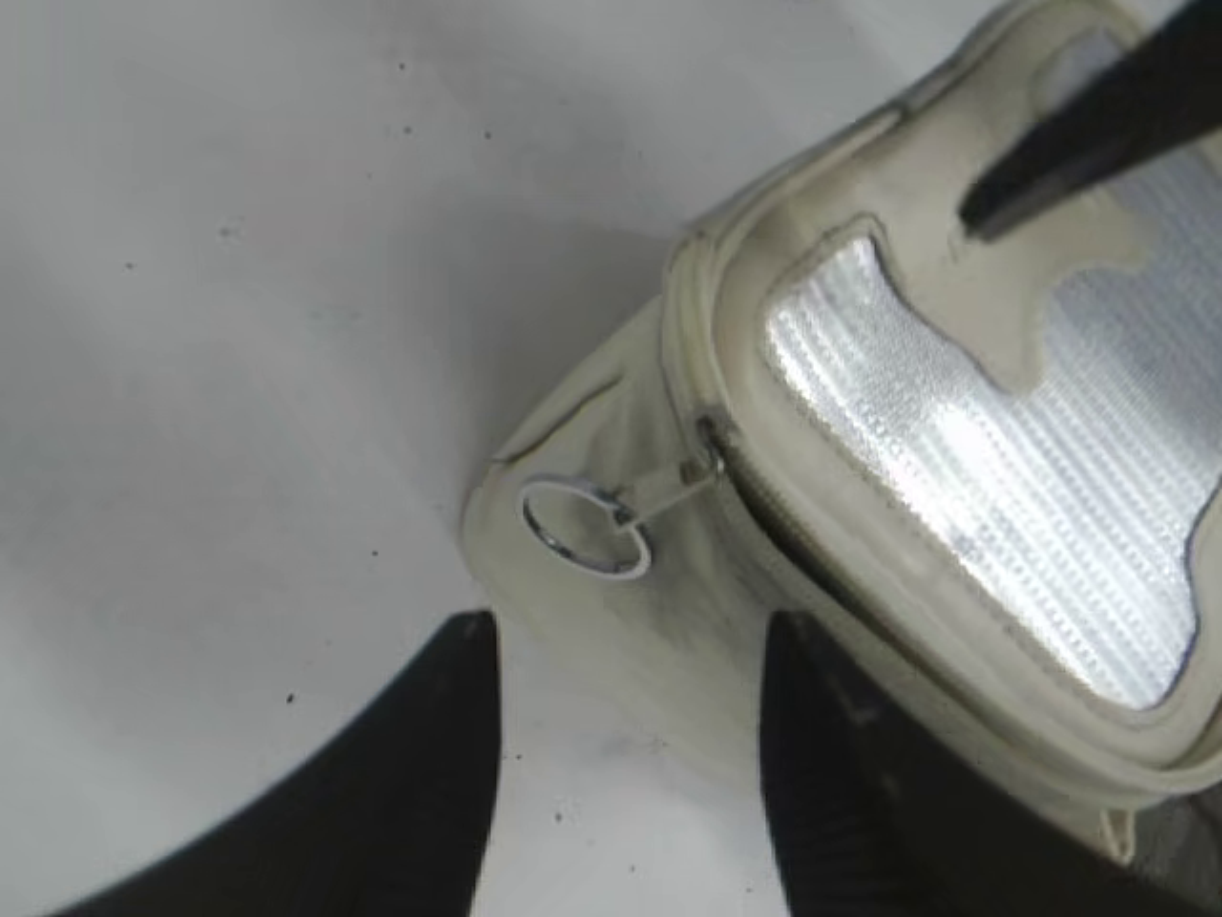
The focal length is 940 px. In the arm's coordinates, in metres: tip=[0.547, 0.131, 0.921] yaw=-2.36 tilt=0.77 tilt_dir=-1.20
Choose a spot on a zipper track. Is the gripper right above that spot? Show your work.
Zipper track: at (804, 554)
Spot straight below the gripper: (415, 722)
Gap right in the image ~ 0.040 m
Gap up in the image ~ 0.026 m
Image right, in the arm's axes = (cos(yaw), sin(yaw)) = (cos(-2.36), sin(-2.36)) = (-0.710, -0.704)
Image up, in the arm's axes = (-sin(yaw), cos(yaw)) = (0.704, -0.710)
Move = gap right * image right + gap up * image up = 0.040 * (-0.710, -0.704) + 0.026 * (0.704, -0.710) = (-0.010, -0.047) m
Goal = tip + move = (0.547, 0.131) + (-0.010, -0.047) = (0.537, 0.084) m
Length of the move = sqrt((-0.010)**2 + (-0.047)**2) = 0.048 m
Lined up (within 0.02 m)? 0.048 >= 0.02, so no
